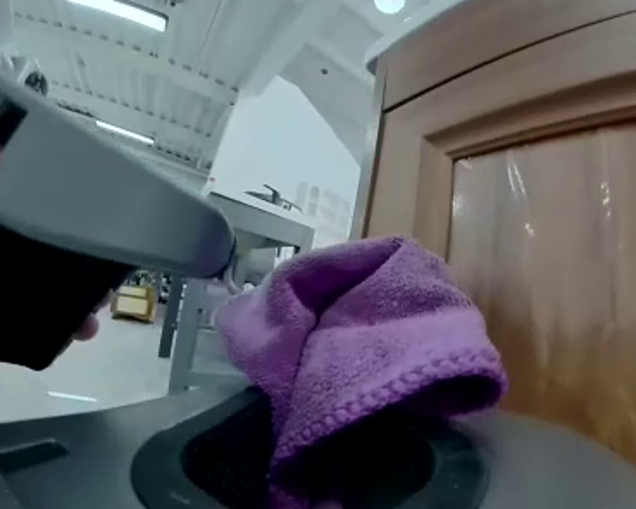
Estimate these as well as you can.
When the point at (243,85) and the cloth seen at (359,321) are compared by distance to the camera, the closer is the cloth seen at (359,321).
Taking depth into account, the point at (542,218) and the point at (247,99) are 3.57 m apart.
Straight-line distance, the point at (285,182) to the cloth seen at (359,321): 4.02 m.
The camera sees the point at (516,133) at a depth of 0.10 m.
